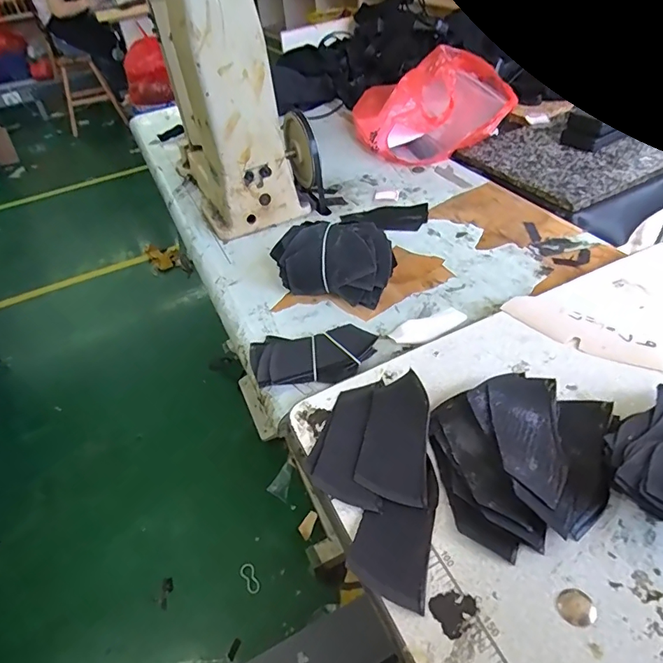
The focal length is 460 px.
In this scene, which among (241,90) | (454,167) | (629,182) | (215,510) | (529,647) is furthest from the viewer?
(215,510)

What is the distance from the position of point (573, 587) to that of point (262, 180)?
2.130 feet

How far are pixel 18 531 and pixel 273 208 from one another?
1146 mm

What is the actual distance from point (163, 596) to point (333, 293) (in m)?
0.884

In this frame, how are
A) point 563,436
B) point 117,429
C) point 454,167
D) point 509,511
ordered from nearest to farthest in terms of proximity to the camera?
point 509,511
point 563,436
point 454,167
point 117,429

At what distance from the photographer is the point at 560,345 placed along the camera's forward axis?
0.493 meters

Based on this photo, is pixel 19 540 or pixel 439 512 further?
pixel 19 540

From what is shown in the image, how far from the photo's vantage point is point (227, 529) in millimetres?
1167

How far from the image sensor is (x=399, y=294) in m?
0.613

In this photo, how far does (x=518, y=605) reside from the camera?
0.329m

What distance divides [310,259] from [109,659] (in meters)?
0.982

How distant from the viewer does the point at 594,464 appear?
38.0cm

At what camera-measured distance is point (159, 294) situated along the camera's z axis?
2.130m

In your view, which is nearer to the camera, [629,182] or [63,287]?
[629,182]

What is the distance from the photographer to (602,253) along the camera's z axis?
635 millimetres

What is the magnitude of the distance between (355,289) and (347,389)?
154mm

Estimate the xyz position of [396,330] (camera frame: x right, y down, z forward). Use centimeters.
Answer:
(7.7, -0.1, 55.5)

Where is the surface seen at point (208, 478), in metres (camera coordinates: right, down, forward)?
(-0.337, 0.402, 1.266)

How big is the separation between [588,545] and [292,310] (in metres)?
0.405

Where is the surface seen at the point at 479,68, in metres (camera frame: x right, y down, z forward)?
(0.300, -0.534, 0.942)

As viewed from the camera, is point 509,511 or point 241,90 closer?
point 509,511

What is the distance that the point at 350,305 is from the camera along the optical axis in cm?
60.6

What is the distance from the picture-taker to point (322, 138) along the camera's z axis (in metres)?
1.009
